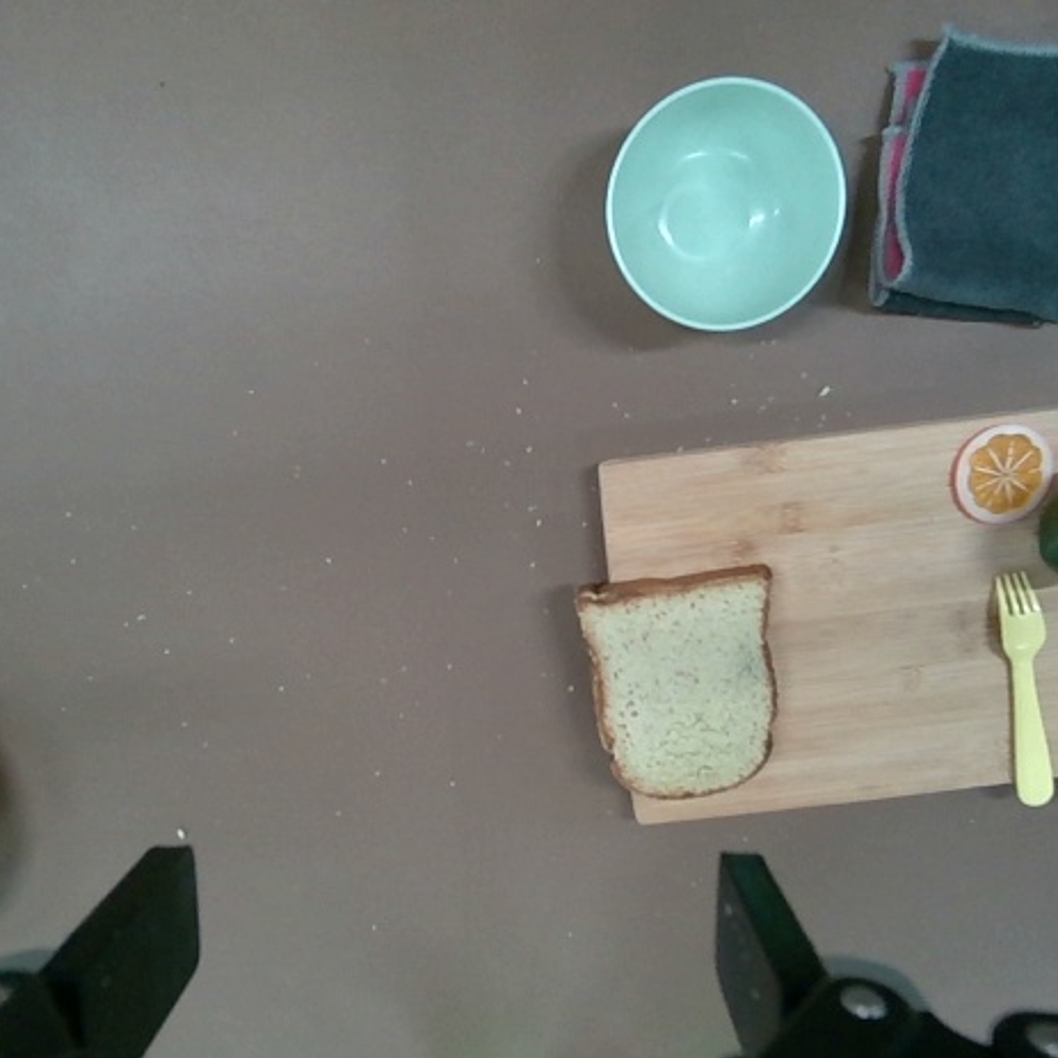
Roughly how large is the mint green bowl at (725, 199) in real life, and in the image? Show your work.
True size ≈ 12.1 cm
Edge pixels: (725, 78), (725, 330)
Size in pixels = 330 - 78 = 252 px
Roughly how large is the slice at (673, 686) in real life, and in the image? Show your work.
True size ≈ 10.7 cm
Edge pixels: (594, 697), (774, 674)
Size in pixels = sqrt((774 - 594)^2 + (697 - 674)^2) = 181 px
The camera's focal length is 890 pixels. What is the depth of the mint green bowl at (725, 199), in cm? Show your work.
Depth = focal length * true size / size in pixels = 890 * 12.1 / 252 = 42.7 cm
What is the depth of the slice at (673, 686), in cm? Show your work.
Depth = focal length * true size / size in pixels = 890 * 10.7 / 181 = 52.6 cm
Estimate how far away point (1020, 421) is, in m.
0.502
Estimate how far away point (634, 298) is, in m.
0.503
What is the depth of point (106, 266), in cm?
50.2
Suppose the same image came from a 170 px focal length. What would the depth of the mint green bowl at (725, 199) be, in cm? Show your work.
Depth = focal length * true size / size in pixels = 170 * 12.1 / 252 = 8.2 cm
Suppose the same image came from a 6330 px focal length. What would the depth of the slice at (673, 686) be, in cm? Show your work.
Depth = focal length * true size / size in pixels = 6330 * 10.7 / 181 = 374.2 cm
